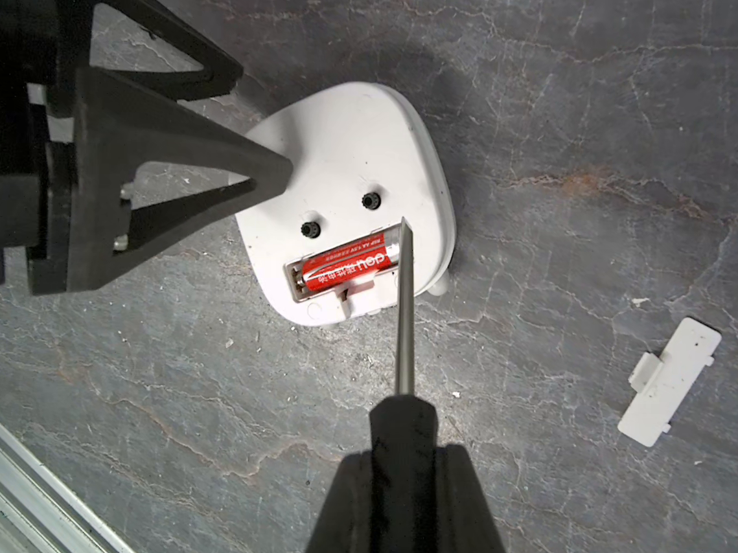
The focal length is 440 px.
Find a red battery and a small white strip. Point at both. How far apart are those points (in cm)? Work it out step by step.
Red battery: at (369, 256), depth ≈ 19.1 cm
Small white strip: at (663, 377), depth ≈ 19.4 cm
Offset in the image plane ≈ 14.0 cm
Depth offset = 19.4 - 19.1 = 0.3 cm
Distance = √(offset in the image plane² + depth offset²) = √(14.0² + 0.3²) = 14.0 cm
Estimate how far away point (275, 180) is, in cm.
18.6
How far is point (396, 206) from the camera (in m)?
0.19
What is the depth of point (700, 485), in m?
0.20
